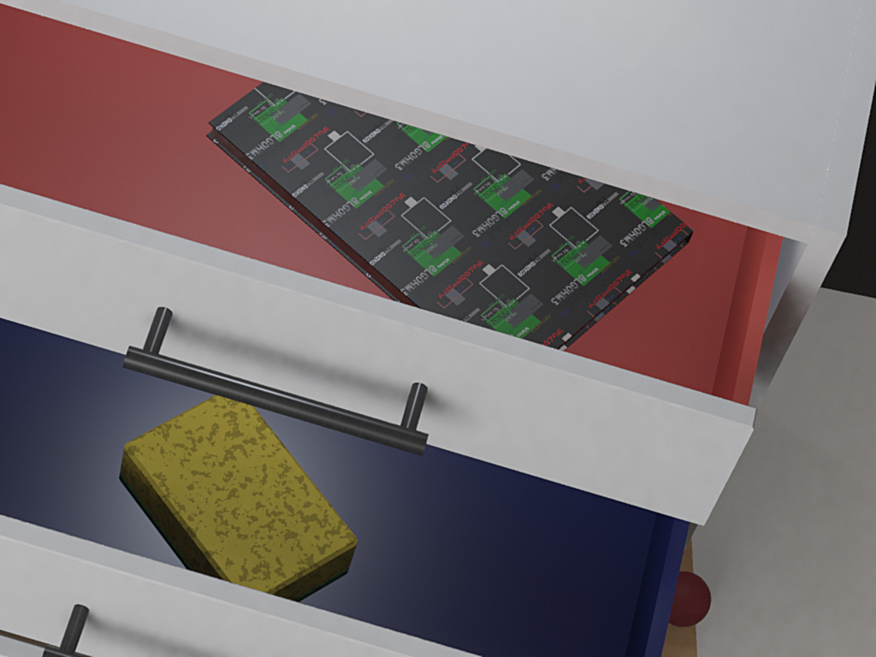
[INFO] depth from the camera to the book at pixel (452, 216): 4.9ft
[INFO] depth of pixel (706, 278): 5.0ft
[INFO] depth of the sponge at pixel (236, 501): 4.9ft
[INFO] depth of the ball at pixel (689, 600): 6.3ft
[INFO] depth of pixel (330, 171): 4.9ft
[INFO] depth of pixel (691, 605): 6.3ft
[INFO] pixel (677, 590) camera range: 6.3ft
